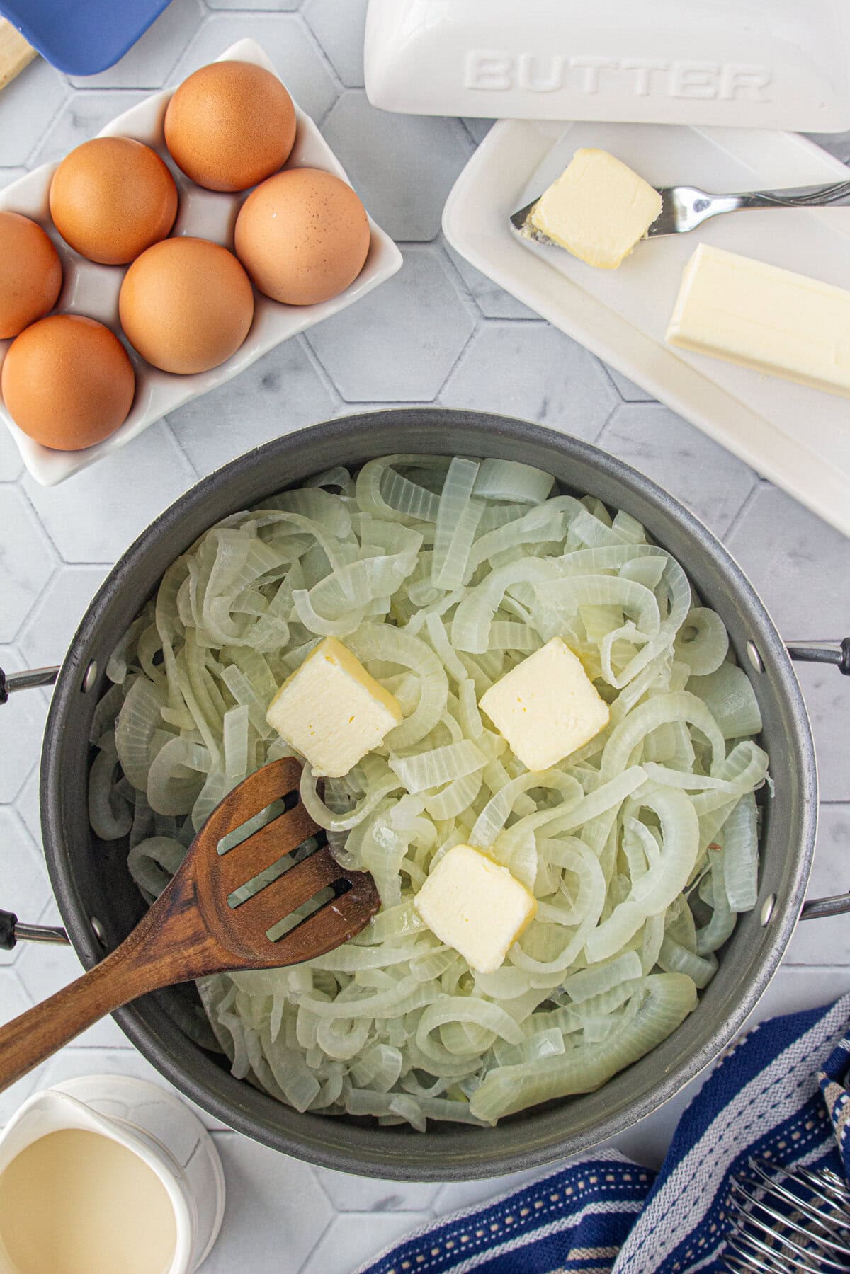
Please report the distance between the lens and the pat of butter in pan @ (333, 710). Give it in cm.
45.8 cm.

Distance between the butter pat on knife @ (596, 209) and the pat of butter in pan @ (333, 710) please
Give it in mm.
188 mm.

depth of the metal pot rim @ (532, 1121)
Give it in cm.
47.0 cm.

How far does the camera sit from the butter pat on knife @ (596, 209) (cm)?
48.0 cm.

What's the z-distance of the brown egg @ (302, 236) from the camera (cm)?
44.9 cm.

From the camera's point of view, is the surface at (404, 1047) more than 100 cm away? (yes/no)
No.

